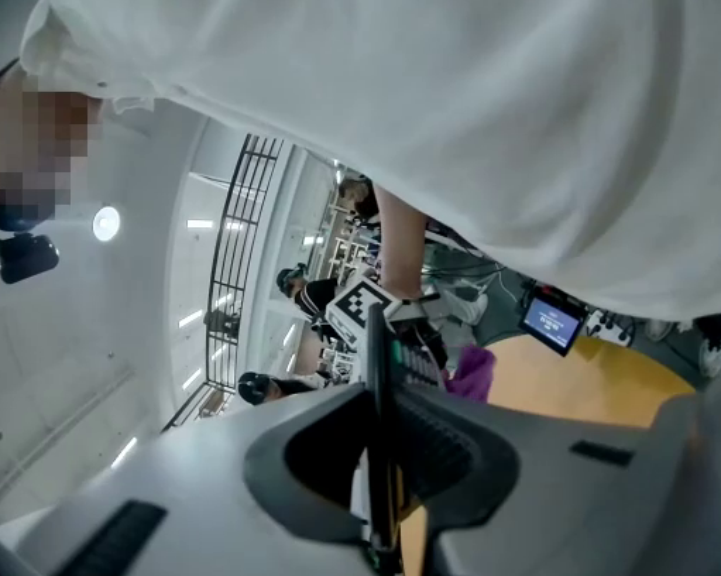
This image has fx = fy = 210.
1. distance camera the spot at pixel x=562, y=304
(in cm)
32.8 centimetres
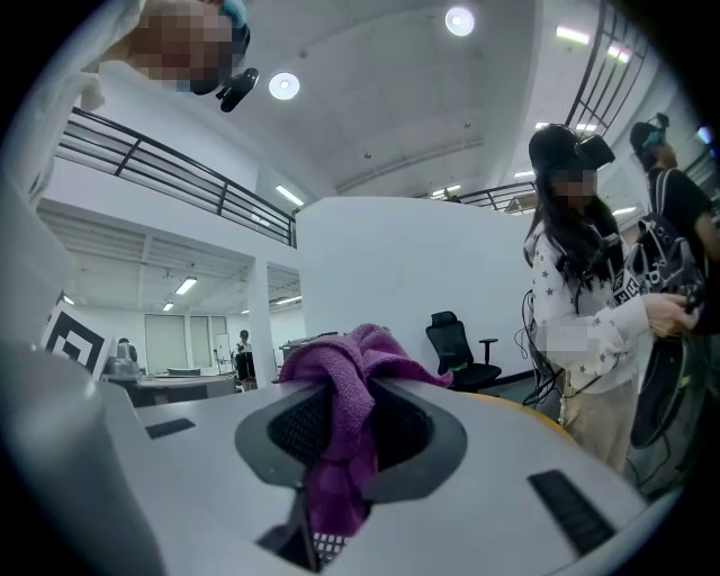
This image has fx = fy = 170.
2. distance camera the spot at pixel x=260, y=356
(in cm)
203.0 centimetres
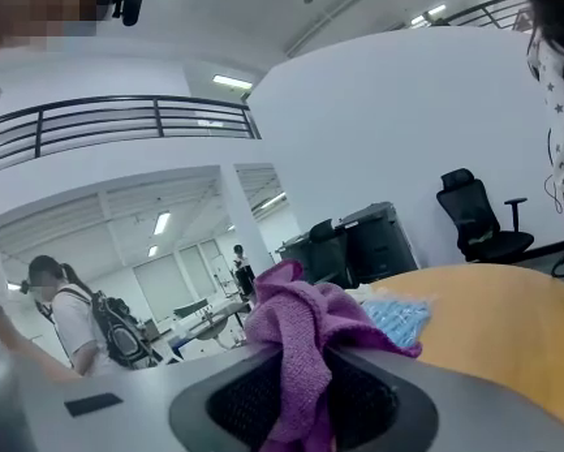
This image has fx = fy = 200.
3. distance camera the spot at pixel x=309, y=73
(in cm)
230.2 centimetres
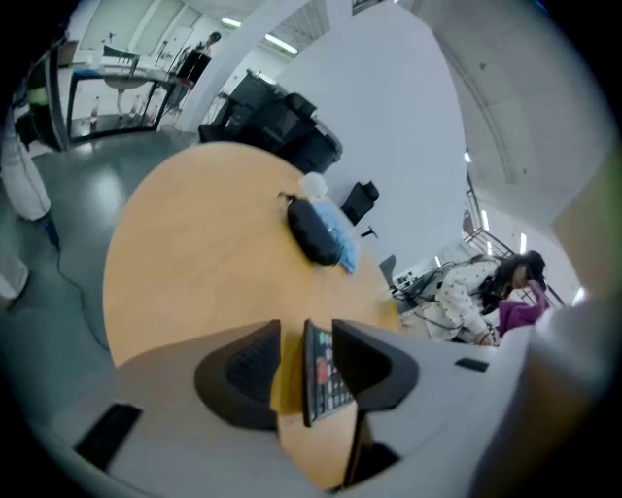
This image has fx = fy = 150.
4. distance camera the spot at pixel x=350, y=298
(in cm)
37.0 centimetres
